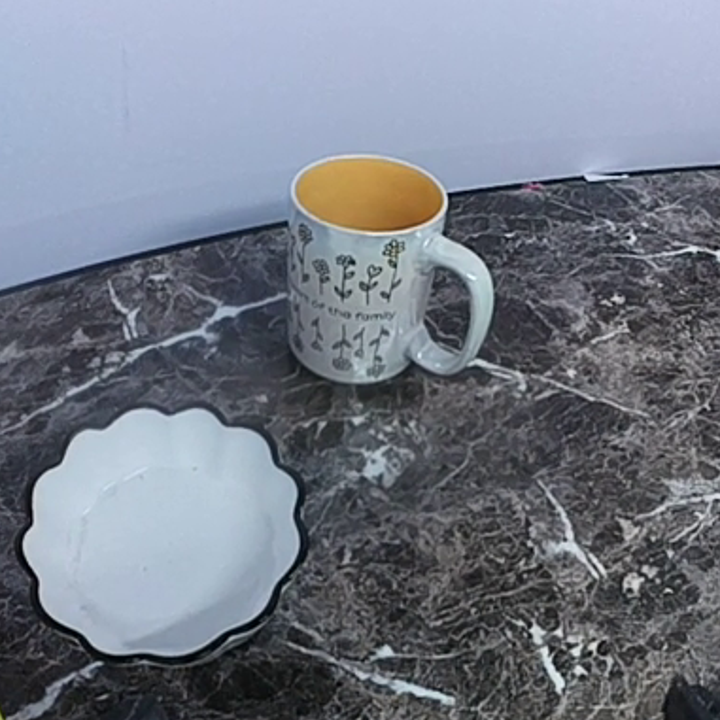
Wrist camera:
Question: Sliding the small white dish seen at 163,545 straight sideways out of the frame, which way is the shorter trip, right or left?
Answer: Left.

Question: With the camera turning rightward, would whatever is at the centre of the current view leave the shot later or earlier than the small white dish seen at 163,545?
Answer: Later.

